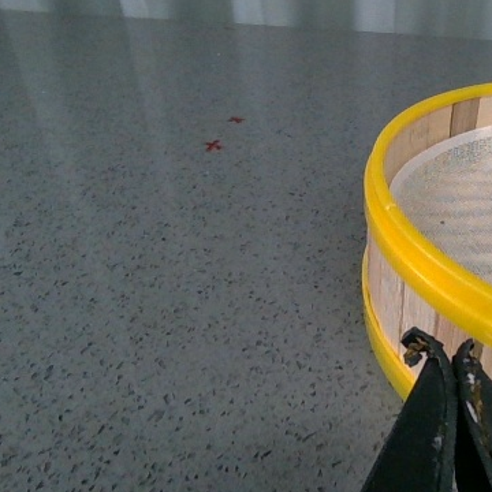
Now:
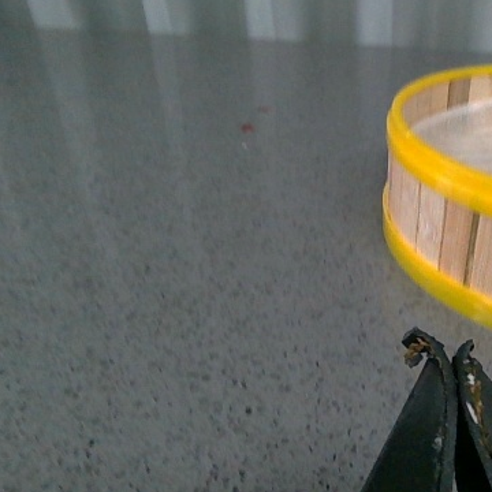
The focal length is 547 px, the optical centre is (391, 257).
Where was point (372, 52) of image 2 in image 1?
[372, 38]
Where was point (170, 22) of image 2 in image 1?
[146, 6]
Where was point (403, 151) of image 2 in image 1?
[383, 231]
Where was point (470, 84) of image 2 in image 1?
[479, 105]
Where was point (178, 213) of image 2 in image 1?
[105, 277]
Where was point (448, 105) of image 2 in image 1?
[451, 133]
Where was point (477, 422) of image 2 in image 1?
on the gripper
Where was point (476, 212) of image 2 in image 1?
[478, 340]
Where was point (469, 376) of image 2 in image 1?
on the gripper
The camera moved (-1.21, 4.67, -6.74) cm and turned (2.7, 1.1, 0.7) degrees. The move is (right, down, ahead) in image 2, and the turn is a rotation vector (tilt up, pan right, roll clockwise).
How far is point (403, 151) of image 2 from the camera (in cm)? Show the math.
In image 1: (383, 231)
Lens distortion: small
With the camera's turn undone = (383, 231) rotated by (-2.7, -1.1, -0.7) degrees = (372, 257)
Shift in y = 257 − 151 = 106 px
Pixels from centre = 257 − 257 = 0 px
Depth = (focal length × move down − pixels from centre × move ahead) ÷ shift = (547 × 4.67 − 0 × (-6.74)) ÷ 106 = (2554.49 − 0) ÷ 106 = 2554.49 ÷ 106 = 24.1 cm
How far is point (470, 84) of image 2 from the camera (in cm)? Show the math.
In image 1: (479, 105)
Lens distortion: small
With the camera's turn undone = (479, 105) rotated by (-2.7, -1.1, -0.7) degrees = (466, 132)
Shift in y = 132 − 84 = 48 px
Pixels from centre = 132 − 257 = -125 px
Depth = (focal length × move down − pixels from centre × move ahead) ÷ shift = (547 × 4.67 − (-125) × (-6.74)) ÷ 48 = (2554.49 − 842.5) ÷ 48 = 1711.99 ÷ 48 = 35.7 cm
